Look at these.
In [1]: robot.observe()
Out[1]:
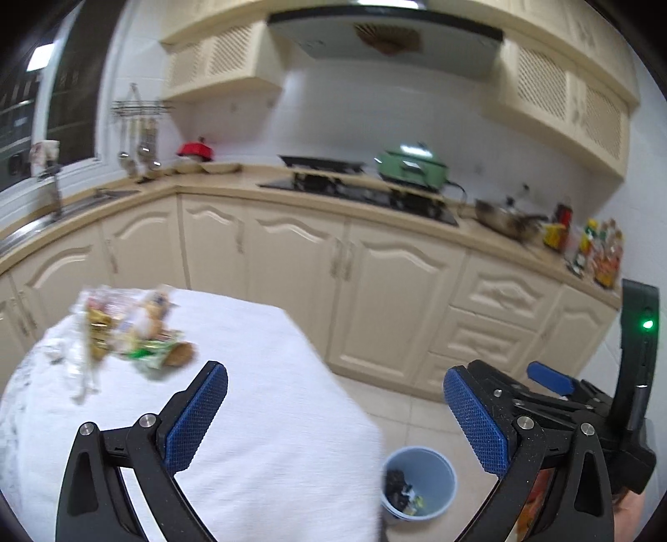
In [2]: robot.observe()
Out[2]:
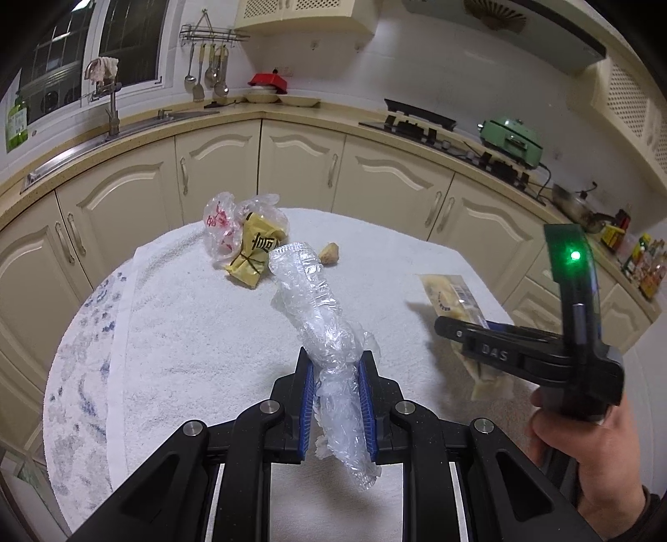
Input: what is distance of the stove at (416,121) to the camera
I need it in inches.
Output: ~31.8 in
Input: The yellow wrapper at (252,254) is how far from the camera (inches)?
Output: ~10.5 in
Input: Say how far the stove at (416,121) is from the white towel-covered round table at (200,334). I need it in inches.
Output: ~38.7 in
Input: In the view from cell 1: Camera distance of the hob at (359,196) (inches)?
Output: ~36.5 in
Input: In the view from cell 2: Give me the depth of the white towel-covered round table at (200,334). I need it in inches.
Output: ~8.3 in
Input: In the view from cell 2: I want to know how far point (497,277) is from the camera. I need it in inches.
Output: ~34.0 in
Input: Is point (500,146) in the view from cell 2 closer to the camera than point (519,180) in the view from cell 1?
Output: yep
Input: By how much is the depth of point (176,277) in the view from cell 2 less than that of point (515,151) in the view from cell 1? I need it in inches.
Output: 29.6 in
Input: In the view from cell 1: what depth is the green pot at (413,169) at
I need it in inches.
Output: ~31.7 in
